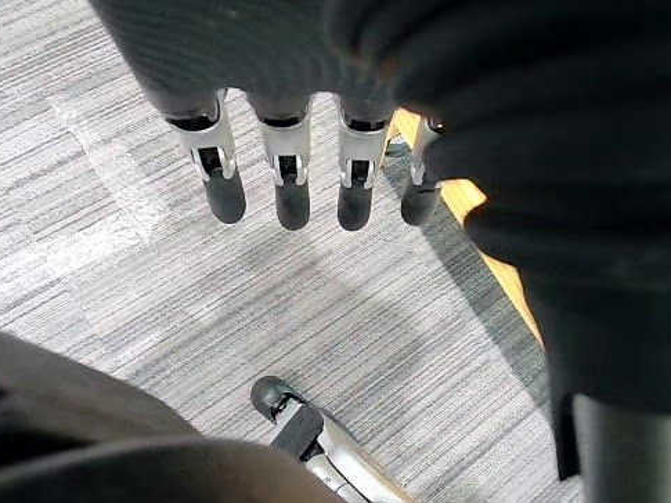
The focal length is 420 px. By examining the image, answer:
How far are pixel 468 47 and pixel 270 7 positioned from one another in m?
0.035

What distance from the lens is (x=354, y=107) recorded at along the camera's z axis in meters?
0.126

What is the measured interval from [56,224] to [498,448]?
0.717 m

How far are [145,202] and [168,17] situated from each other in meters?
0.593

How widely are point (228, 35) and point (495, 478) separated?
0.681 meters

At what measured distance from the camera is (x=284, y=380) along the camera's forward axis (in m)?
0.582

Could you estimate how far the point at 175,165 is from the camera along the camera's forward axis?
0.642 meters

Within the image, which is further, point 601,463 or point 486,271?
point 486,271

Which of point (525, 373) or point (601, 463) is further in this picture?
point (525, 373)

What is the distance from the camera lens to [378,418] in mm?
586

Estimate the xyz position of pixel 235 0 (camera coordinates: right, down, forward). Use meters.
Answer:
(-0.016, -0.041, 0.072)

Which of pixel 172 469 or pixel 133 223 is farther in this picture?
pixel 133 223

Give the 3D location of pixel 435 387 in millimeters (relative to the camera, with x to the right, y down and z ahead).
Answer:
(151, 206, 612)

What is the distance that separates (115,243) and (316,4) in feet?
2.002

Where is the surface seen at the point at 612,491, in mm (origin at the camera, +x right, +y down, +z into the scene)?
(49, 43, 71)

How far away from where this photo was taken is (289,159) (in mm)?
167

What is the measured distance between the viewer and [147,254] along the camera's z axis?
0.597m

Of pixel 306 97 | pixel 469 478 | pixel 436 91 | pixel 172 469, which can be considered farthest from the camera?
pixel 469 478

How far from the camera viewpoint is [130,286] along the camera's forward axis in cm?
58.2

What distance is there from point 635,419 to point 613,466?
0.012 m

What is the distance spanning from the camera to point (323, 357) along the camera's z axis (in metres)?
0.597

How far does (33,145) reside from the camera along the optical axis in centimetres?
62.4

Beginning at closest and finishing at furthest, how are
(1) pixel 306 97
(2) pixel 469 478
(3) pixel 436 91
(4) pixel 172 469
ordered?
(4) pixel 172 469 < (3) pixel 436 91 < (1) pixel 306 97 < (2) pixel 469 478
